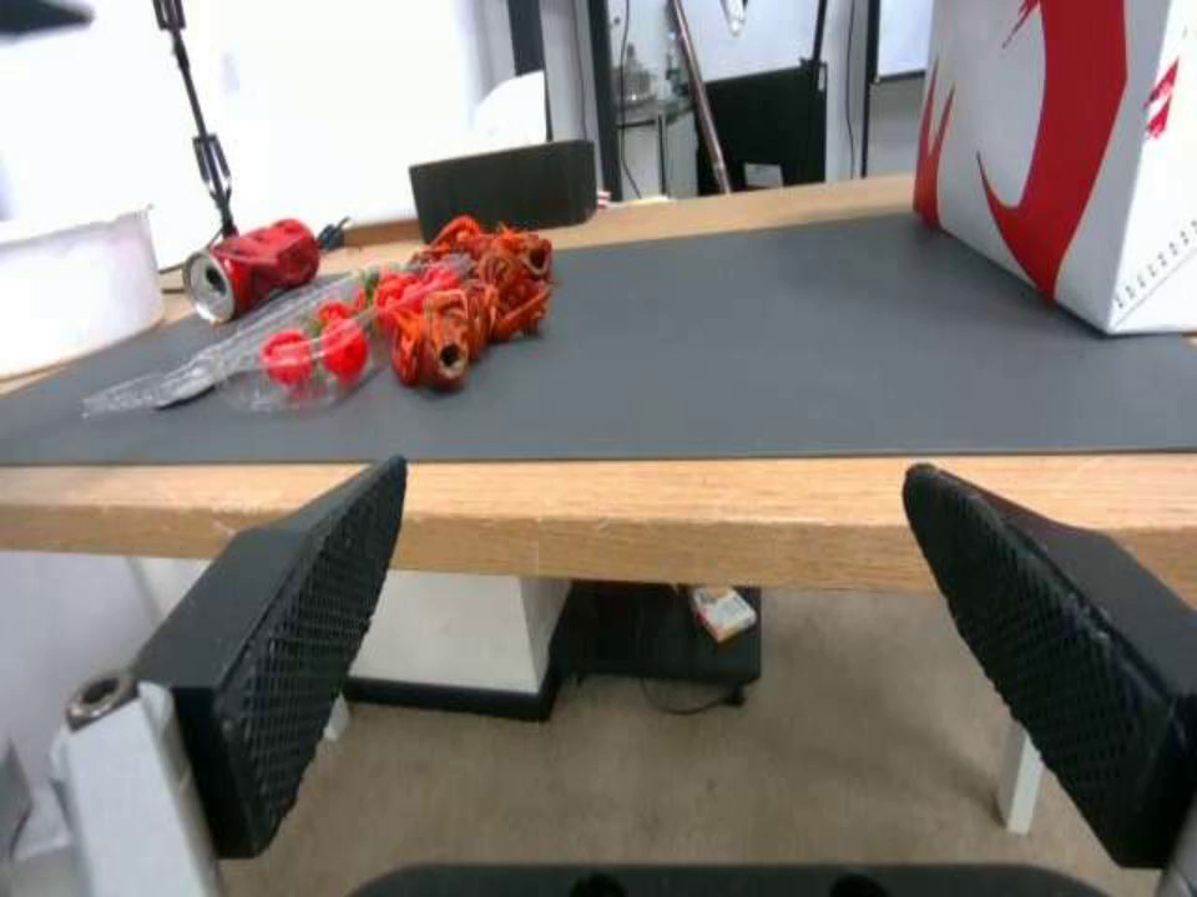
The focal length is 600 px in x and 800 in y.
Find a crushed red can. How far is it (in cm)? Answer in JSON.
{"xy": [249, 264], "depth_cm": 57.7}
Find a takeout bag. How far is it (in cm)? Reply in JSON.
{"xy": [1060, 137], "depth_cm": 28.6}
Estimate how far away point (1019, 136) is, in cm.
31.7
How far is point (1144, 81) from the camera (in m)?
0.236
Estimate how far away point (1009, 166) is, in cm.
32.7
